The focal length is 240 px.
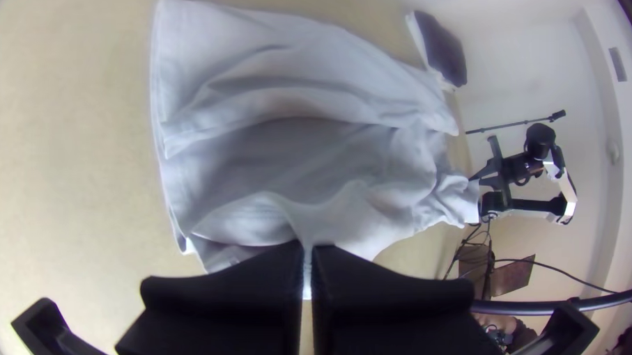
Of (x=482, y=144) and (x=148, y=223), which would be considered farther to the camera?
(x=482, y=144)

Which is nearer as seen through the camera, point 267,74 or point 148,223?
point 148,223

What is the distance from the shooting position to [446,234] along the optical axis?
20.24 inches

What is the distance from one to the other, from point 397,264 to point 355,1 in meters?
0.478

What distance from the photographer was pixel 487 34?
116.9 cm

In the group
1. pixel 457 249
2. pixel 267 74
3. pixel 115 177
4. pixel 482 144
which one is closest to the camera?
pixel 115 177

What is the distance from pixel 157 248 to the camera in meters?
0.138

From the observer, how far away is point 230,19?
0.185 metres

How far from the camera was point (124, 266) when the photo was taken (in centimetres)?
11.8

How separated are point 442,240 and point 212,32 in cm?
57.3

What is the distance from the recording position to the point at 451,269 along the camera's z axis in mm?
537

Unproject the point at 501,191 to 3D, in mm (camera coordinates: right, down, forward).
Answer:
(403, 29, 407)

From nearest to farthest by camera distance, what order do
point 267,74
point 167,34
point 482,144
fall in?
point 167,34 < point 267,74 < point 482,144

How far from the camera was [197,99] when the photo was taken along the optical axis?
0.159 meters

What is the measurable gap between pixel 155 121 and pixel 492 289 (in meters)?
1.290

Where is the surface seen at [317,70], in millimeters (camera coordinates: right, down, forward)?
(2, -118, 248)

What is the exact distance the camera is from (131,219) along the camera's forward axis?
0.420ft

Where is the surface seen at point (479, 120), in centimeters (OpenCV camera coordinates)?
(107.8, -37.5, 128.2)

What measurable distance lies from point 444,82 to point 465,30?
108.4cm

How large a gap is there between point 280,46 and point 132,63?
5.68 inches

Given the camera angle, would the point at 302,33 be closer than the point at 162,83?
No

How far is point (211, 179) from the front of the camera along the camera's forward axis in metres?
0.166

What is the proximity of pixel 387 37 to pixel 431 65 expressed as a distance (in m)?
0.201
